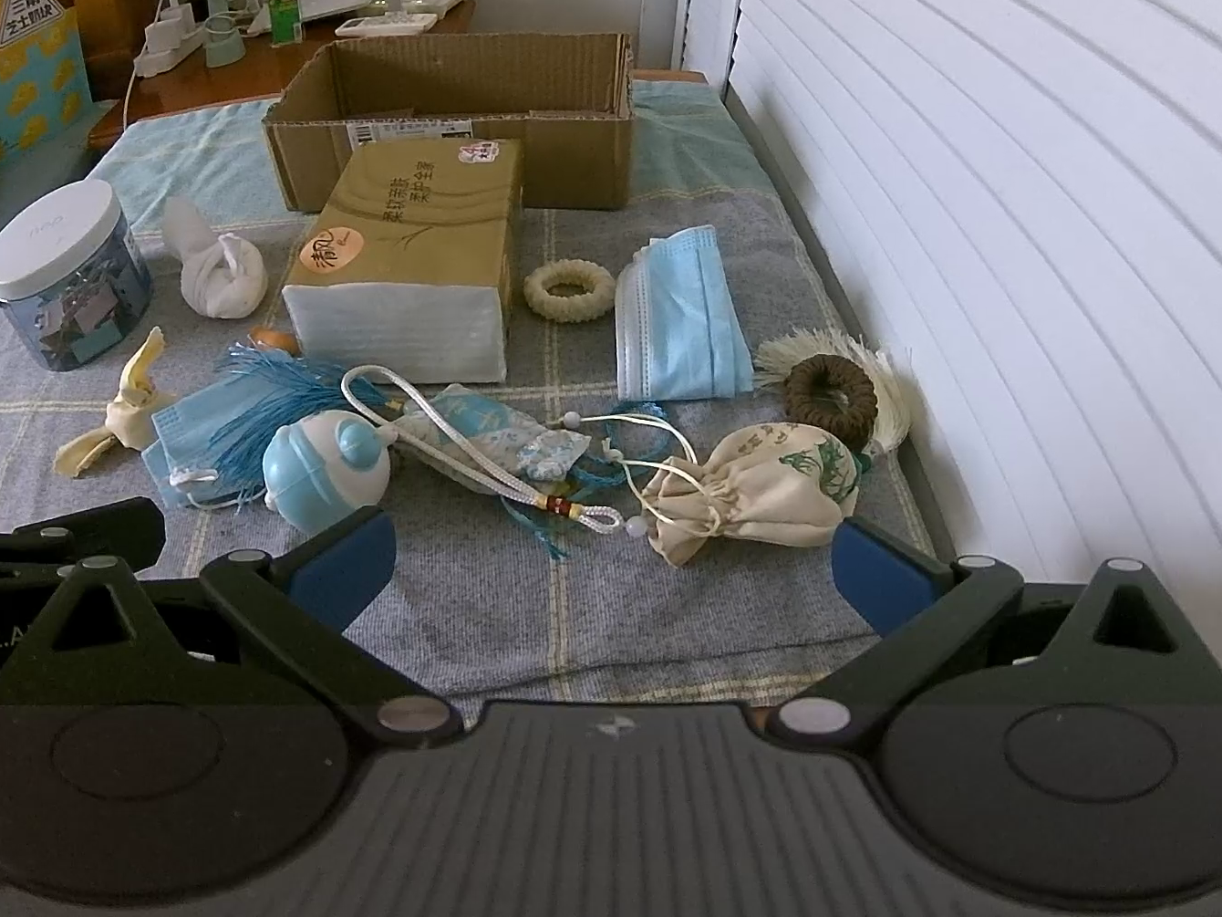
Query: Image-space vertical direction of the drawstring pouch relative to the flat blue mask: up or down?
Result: Down.
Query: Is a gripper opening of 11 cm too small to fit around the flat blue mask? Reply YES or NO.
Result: NO.
